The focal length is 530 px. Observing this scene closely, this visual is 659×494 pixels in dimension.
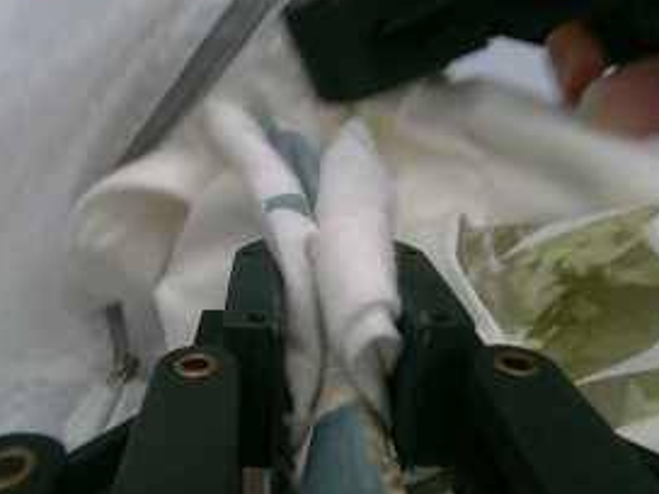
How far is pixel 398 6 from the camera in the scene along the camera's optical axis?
0.119 metres

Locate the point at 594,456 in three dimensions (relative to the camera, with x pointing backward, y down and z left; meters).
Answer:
(-0.056, 0.021, -0.026)

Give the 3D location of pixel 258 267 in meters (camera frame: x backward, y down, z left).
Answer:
(-0.093, 0.004, 0.013)

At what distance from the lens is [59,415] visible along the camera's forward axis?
0.153m

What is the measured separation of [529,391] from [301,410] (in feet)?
0.108

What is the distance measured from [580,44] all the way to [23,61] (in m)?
0.290

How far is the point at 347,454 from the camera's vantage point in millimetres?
75

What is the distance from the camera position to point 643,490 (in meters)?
0.052

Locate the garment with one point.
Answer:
(558, 277)

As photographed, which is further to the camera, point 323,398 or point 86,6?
point 86,6

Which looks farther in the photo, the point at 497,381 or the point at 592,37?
the point at 592,37

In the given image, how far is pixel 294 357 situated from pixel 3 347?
0.134 m

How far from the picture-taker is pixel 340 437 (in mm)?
77

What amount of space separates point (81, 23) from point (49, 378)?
26.0 centimetres

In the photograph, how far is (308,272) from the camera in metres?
0.089

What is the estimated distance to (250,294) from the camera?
0.084 meters

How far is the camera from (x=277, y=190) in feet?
0.317

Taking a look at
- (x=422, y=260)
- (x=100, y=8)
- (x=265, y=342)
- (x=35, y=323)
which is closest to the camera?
(x=265, y=342)
